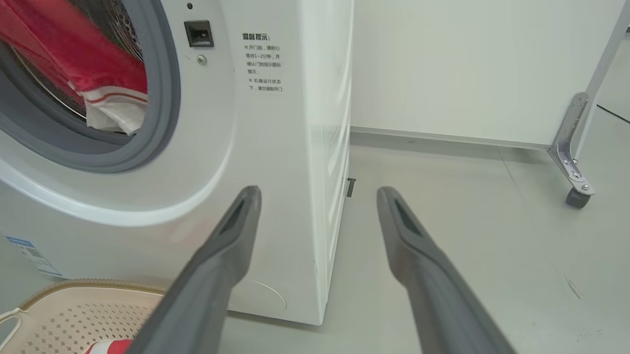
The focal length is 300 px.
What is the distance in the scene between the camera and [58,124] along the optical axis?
0.395 metres

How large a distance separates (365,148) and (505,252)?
491 millimetres

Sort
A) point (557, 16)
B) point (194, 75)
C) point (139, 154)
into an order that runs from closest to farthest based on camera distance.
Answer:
point (194, 75)
point (139, 154)
point (557, 16)

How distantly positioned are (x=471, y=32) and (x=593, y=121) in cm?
78.1

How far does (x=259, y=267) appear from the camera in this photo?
1.300ft

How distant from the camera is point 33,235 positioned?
463mm

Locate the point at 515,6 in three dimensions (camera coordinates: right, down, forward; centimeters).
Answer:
(42.7, -36.5, 64.6)

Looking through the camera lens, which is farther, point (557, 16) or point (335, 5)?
point (557, 16)

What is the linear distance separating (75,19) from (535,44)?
0.843 m

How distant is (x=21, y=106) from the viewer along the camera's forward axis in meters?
0.373

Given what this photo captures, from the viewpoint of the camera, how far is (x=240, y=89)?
0.251 metres

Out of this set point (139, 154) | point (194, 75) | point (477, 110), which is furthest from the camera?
point (477, 110)

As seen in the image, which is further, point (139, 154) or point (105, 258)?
point (105, 258)

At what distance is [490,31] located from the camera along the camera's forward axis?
68.3 centimetres

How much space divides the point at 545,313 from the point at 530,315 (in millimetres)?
28

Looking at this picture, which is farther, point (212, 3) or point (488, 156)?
point (488, 156)

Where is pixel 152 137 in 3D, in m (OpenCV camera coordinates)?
(-0.176, -0.043, 0.317)

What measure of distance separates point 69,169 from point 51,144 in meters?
0.038

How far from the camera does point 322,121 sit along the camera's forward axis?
0.311 meters

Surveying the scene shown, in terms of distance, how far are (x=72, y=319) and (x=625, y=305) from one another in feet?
3.049

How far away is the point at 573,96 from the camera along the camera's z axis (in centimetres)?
72.7

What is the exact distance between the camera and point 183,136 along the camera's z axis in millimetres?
314

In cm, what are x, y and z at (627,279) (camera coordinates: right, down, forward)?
(60.8, 20.0, 55.6)
